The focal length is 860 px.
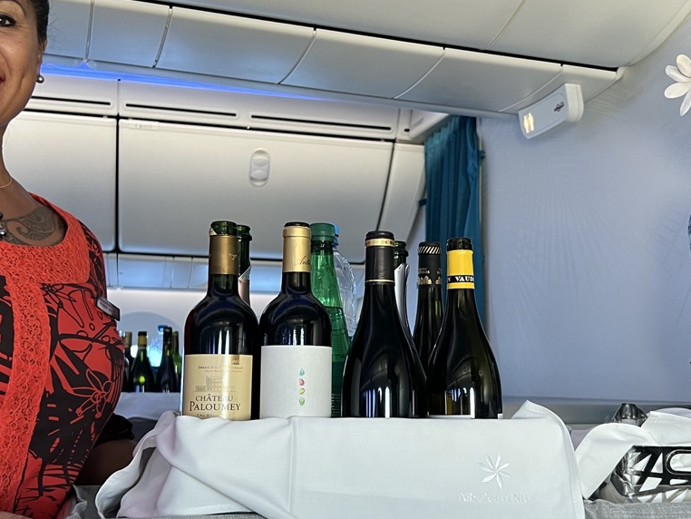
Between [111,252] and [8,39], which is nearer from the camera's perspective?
[8,39]

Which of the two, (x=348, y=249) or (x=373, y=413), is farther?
(x=348, y=249)

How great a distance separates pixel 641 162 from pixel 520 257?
0.72m

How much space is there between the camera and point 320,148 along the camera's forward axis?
3.63 meters

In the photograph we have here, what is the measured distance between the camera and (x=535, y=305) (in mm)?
2818

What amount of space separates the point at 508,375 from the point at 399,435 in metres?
2.49

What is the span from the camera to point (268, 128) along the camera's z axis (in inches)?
139

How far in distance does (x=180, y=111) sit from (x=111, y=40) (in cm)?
126

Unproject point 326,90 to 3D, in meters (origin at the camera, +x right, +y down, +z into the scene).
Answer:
(-0.05, -0.49, 2.52)

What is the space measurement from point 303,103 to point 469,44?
55.9 inches

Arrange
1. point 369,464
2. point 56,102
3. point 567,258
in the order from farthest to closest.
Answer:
point 56,102
point 567,258
point 369,464

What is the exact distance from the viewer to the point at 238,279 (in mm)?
777

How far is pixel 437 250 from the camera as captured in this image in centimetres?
84

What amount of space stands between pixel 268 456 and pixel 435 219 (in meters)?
3.04

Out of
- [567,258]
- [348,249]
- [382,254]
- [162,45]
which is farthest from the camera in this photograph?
[348,249]

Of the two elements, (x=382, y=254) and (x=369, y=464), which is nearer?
(x=369, y=464)

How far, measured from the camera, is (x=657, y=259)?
2185 millimetres

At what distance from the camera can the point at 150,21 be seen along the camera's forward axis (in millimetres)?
2088

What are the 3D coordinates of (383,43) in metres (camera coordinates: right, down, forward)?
(0.10, -0.55, 2.21)

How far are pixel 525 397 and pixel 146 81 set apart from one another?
6.08 ft

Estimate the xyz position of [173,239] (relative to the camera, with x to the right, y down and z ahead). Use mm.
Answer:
(-745, -83, 3760)

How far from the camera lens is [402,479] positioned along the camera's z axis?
63 centimetres

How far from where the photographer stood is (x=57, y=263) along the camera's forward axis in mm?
977
